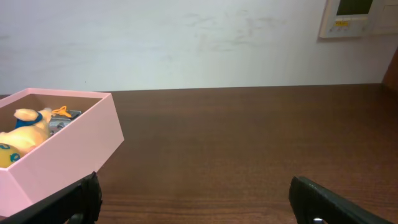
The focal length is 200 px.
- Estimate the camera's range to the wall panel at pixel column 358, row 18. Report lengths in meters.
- 0.504 meters.
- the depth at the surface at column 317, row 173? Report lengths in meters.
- 0.313 meters.
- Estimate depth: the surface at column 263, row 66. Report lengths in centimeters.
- 58.2 centimeters.
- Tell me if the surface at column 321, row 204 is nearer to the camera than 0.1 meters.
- Yes.
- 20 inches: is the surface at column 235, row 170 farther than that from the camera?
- No.
